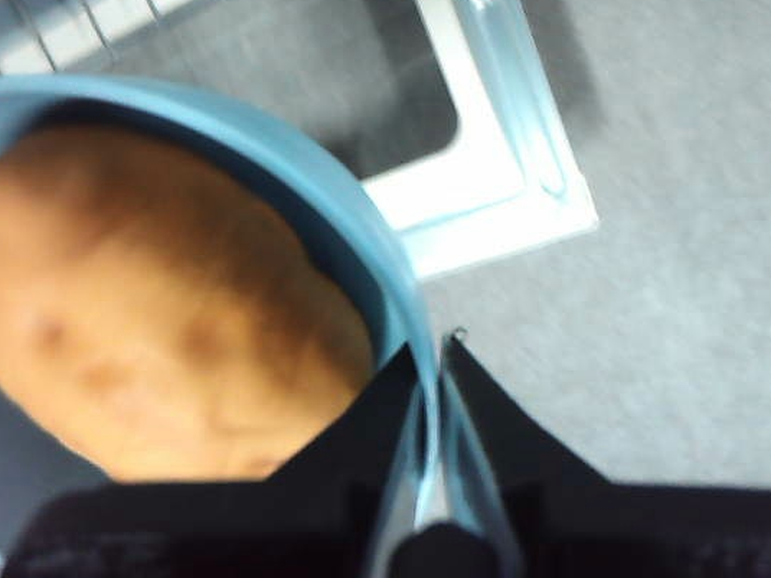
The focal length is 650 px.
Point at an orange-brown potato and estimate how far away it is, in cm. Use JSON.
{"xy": [150, 310], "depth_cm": 12.4}
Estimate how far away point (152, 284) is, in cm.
12.5
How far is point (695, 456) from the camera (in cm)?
30.2
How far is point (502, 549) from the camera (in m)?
0.073
